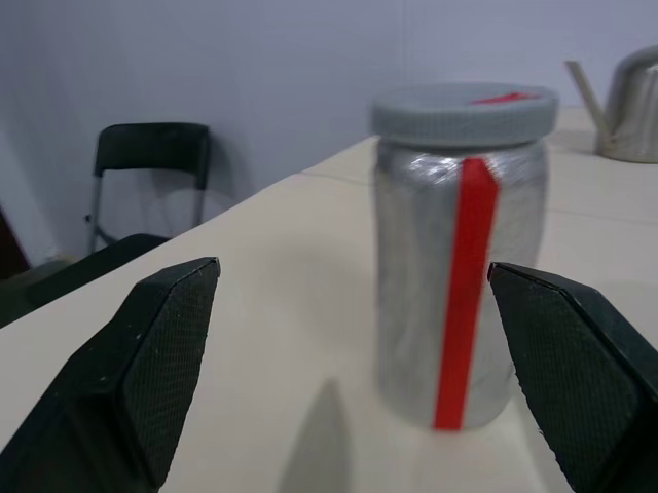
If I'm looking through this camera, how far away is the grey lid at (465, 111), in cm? 10.7 centimeters, roughly.
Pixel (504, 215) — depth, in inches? Close to 4.5 inches.
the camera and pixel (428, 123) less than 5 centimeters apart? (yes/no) no
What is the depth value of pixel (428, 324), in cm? Estimated at 13.4 centimeters.
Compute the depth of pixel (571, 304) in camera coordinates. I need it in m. 0.073 meters or so.
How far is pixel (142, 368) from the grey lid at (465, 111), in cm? Estimated: 9.6 centimeters.
